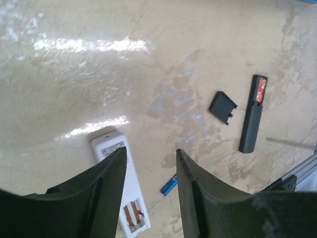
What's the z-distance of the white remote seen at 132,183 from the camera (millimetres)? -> 232 mm.
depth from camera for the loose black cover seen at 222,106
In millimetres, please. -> 314 mm.
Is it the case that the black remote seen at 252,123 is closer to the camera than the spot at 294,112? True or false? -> True.
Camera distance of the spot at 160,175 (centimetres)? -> 28.1 cm.
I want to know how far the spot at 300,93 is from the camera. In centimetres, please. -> 47.6 cm.
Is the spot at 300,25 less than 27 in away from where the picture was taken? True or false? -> True.
